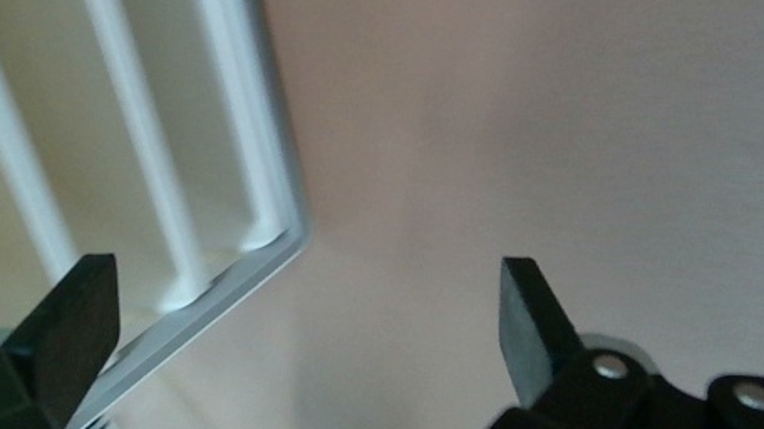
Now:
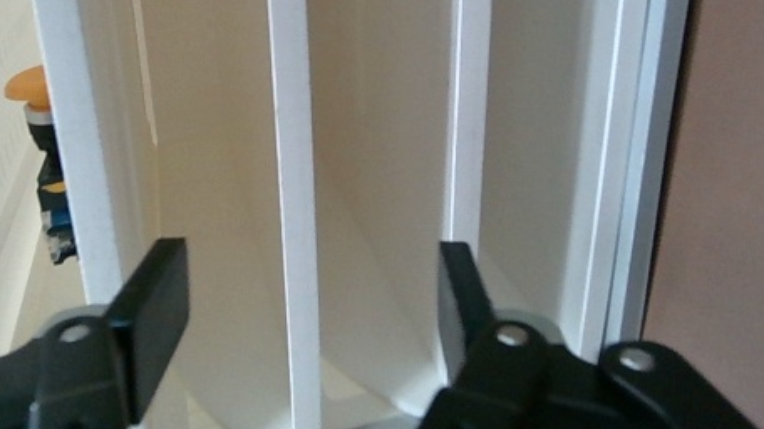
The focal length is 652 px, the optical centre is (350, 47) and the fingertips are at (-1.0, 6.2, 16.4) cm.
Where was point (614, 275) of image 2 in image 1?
[274, 158]
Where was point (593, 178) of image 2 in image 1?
[238, 99]
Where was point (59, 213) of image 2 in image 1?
out of view
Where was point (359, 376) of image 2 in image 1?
[129, 306]
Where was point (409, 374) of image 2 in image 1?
[163, 286]
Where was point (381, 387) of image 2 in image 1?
[147, 305]
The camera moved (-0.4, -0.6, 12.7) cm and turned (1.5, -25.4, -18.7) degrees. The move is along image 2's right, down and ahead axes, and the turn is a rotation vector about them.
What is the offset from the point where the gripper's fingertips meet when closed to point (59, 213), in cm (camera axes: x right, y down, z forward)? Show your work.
Same point in image 1: out of view, so can't triangulate
Depth by eye ≈ 24.9 cm
Right of the camera = (x − centre x) × depth / focal length = (59 − 350) × 24.9 / 652 = -11.1 cm
Down from the camera = (y − centre y) × depth / focal length = (213 − 47) × 24.9 / 652 = 6.3 cm
From the fingertips = (right, down, depth) − fingertips = (-11.1, 6.3, 24.9) − (-1.0, 6.2, 16.4) = (-10.1, 0.1, 8.5) cm
Is that point where the fingertips would close? no
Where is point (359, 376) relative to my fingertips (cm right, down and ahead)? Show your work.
Same point in image 1: (129, 306)
Lens distortion: small
Without the rotation = (129, 306) rotated by (-1.5, 25.4, 18.7) degrees = (352, 272)
Shift in y = 272 − 376 = -104 px
Pixels from centre = 272 − 47 = 225 px
Depth = (focal length × move down − pixels from centre × move ahead) / shift = (652 × (-0.6) − 225 × 12.7) / (-104) = (-391.2 − 2857.5) / (-104) = -3248.7 / (-104) = 31.2 cm
Right of the camera ≈ 0.4 cm
Down from the camera ≈ 15.9 cm
From the fingertips = (right, down, depth) − fingertips = (0.4, 15.9, 31.2) − (-1.0, 6.2, 16.4) = (1.4, 9.7, 14.8) cm
Is that point where the fingertips would close? no
